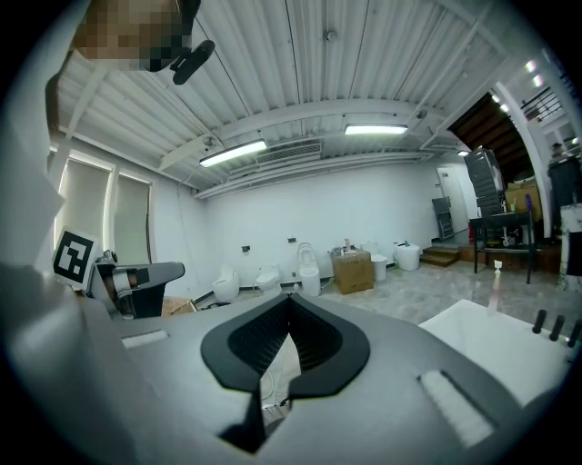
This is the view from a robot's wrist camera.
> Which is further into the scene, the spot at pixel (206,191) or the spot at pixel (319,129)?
the spot at pixel (206,191)
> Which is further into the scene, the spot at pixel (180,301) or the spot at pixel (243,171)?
the spot at pixel (243,171)
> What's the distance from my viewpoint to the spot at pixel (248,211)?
3.18 m
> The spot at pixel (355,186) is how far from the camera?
2.96 m
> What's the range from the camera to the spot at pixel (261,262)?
3.06 m
